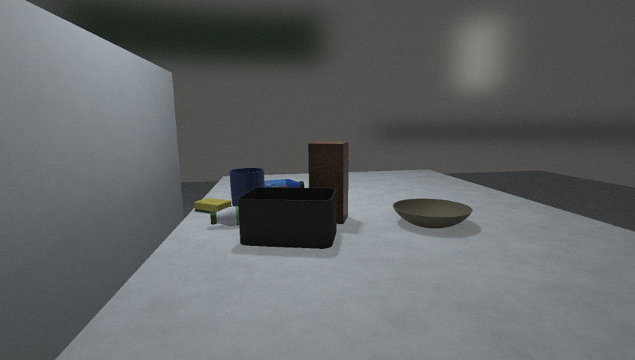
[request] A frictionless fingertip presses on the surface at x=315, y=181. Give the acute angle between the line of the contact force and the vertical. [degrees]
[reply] 90°
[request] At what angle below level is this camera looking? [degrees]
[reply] 10°
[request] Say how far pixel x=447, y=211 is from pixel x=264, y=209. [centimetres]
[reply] 46 cm
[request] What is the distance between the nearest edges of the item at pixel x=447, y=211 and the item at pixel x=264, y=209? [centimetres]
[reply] 14 cm
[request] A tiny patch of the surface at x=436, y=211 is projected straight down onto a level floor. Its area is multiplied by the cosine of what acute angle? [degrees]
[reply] 37°
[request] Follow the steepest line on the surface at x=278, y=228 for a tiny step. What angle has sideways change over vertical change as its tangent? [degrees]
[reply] 0°
